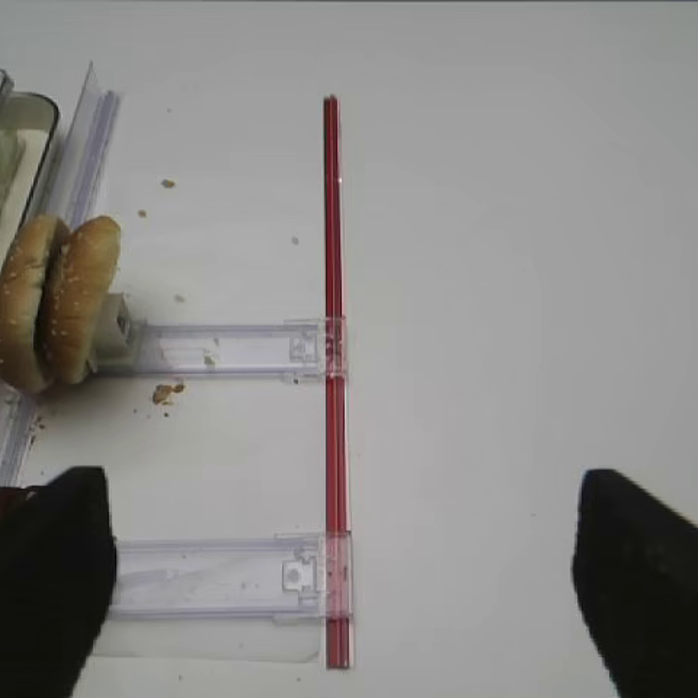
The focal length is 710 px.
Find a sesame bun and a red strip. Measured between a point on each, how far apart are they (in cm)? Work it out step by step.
Sesame bun: at (82, 277), depth: about 33.1 cm
Red strip: at (336, 487), depth: about 35.8 cm
Gap across the image: about 15.7 cm
Depth gap = 35.8 - 33.1 = 2.7 cm
Straight-line distance = sqrt(gap across the image^2 + depth gap^2) = sqrt(15.7^2 + 2.7^2) = 15.9 cm
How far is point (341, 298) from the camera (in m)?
0.427
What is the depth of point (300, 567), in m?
0.334
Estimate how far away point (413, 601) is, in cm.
32.7
